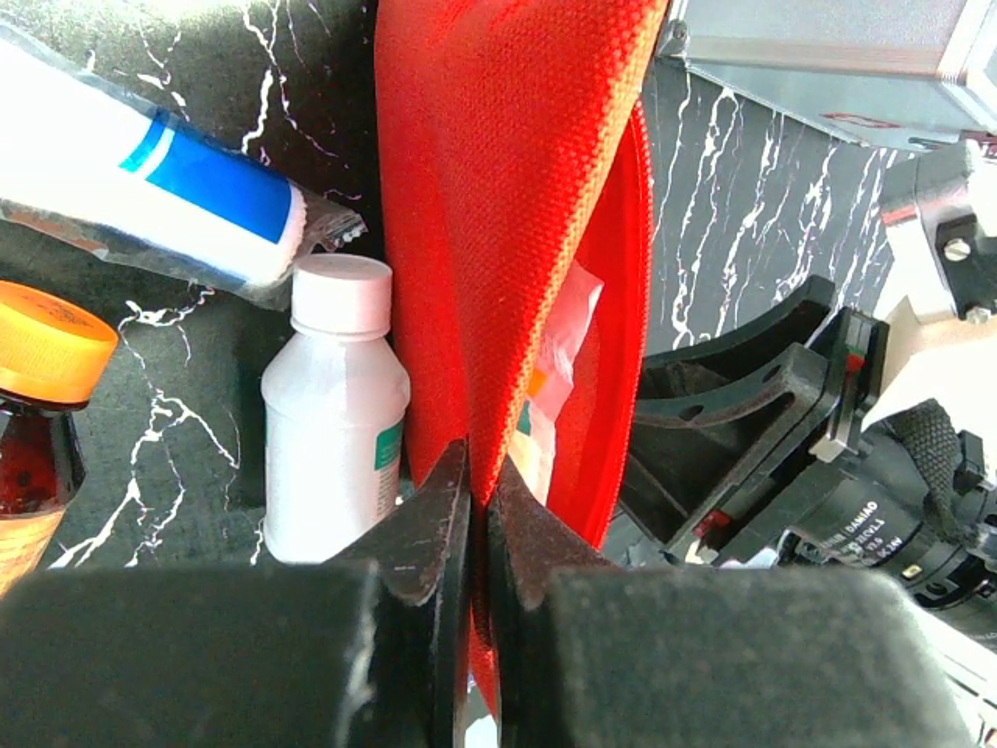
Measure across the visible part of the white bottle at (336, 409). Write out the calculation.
True span ≈ 4.0 cm
Edges: (267, 409), (405, 409)
Apparent span = 405 - 267 = 138 px
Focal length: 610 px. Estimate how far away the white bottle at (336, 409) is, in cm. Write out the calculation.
Depth = focal length · true span / apparent span = 610 · 4.0 / 138 = 17.7 cm
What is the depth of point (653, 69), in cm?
26.4
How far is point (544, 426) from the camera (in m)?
0.165
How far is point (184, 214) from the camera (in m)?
0.138
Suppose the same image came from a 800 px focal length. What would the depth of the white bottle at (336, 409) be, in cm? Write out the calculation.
Depth = focal length · true span / apparent span = 800 · 4.0 / 138 = 23.2 cm
